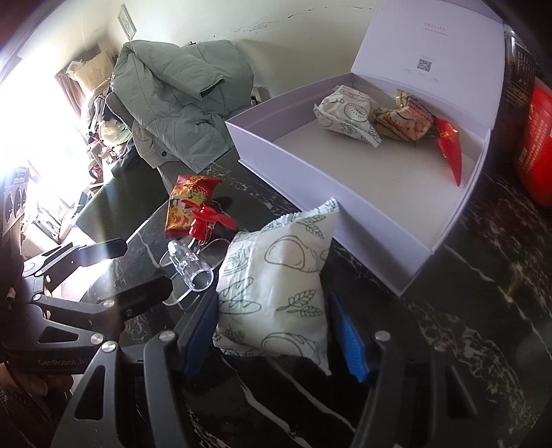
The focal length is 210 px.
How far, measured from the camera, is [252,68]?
0.62m

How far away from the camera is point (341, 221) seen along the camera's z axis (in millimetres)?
137

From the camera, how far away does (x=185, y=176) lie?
0.679 ft

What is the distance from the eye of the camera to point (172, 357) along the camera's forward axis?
65 millimetres

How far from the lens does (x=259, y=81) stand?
66.3cm

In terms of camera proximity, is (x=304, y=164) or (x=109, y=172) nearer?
(x=304, y=164)

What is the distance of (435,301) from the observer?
11.5 cm

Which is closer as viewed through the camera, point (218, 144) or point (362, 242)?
point (362, 242)

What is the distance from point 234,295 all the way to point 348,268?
0.281 ft

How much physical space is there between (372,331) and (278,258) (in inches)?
2.26

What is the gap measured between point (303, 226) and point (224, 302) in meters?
0.06

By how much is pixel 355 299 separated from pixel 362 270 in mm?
23

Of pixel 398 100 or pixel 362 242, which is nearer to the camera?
pixel 362 242

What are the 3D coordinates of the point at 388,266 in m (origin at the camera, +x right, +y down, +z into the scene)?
(0.072, 0.018, 0.119)

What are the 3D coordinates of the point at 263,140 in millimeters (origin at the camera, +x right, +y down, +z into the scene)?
(-8, -79, 156)

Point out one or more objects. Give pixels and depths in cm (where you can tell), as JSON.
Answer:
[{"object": "black marble table", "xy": [466, 327]}, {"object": "holder", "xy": [190, 265], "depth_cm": 15.2}, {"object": "white snack packet", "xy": [276, 286], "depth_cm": 9.9}]

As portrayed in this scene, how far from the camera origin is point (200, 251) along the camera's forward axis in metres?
0.19

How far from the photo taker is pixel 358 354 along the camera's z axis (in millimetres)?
69
